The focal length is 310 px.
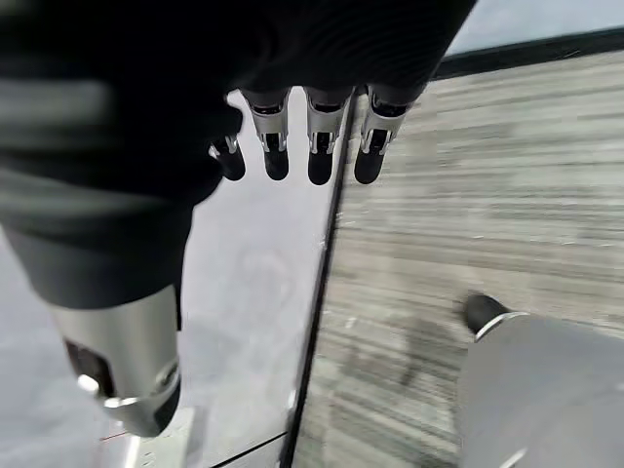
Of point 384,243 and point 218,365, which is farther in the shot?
point 384,243

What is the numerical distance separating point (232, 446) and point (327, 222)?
0.507 metres

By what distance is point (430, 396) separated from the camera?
2.008 feet

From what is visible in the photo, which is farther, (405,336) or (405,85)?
(405,336)

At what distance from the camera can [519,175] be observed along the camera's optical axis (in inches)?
23.30

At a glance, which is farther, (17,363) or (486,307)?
(486,307)

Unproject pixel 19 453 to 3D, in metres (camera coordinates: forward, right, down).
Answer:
(0.301, -0.276, 0.205)

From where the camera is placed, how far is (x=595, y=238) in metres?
0.522

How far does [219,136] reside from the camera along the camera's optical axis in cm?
6.7

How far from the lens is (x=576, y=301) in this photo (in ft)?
1.709

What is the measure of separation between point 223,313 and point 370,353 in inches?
13.98

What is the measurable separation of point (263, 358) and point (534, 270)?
1.743 feet

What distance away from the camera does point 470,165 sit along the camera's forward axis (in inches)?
25.08

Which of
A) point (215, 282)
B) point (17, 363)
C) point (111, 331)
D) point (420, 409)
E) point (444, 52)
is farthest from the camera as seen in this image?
point (420, 409)

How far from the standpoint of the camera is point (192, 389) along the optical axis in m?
0.478

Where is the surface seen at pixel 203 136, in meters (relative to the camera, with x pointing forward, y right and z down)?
(0.060, -0.018, -0.022)

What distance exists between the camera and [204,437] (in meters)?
0.512

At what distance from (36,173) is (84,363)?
0.130ft

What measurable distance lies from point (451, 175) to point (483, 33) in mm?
263

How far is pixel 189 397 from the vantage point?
47.4 centimetres

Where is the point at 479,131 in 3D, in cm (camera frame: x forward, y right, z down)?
(63.9, 37.6, -24.2)

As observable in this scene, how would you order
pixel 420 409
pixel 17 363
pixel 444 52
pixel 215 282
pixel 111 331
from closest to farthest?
1. pixel 111 331
2. pixel 444 52
3. pixel 17 363
4. pixel 215 282
5. pixel 420 409

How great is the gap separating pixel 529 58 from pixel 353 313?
2.052 feet
